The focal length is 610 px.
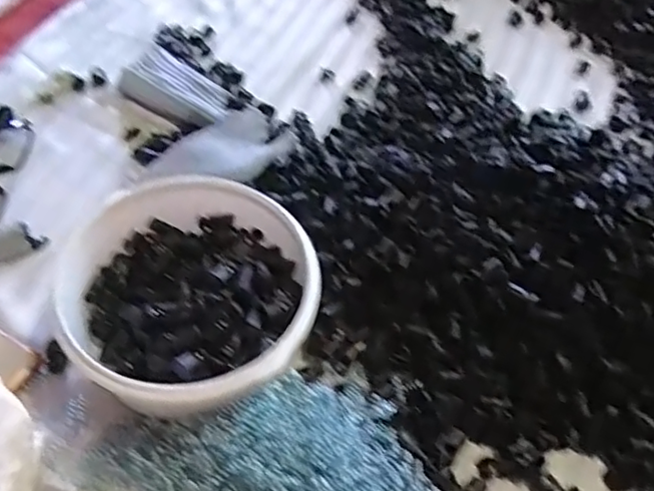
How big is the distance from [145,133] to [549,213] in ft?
1.152

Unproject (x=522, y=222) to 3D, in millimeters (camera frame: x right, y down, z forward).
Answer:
(140, -16, 446)

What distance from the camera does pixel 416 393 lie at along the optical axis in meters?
0.408

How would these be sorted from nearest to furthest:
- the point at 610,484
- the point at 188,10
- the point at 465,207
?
the point at 610,484
the point at 465,207
the point at 188,10

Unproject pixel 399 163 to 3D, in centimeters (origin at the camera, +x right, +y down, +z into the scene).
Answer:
(5.7, -6.5, 49.1)

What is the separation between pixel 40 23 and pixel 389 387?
0.548 meters

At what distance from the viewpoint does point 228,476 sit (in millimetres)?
358

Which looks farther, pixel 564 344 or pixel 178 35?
pixel 178 35

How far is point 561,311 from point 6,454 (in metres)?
0.362

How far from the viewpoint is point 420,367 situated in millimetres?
424

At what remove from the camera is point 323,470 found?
357mm

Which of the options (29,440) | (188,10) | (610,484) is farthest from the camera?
(188,10)

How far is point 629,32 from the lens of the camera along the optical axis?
666 mm

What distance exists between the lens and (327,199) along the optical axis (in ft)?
1.566

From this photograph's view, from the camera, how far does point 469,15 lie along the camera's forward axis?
69.6cm

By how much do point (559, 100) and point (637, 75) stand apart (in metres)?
0.085

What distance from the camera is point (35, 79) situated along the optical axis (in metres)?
0.592

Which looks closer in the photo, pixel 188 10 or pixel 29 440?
pixel 29 440

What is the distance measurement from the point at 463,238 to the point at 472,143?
0.318 feet

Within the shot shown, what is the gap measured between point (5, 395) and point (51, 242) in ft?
0.480

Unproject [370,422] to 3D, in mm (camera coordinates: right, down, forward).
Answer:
(27, 113, 392)

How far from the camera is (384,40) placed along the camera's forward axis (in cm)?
65.8

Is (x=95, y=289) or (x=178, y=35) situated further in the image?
(x=178, y=35)
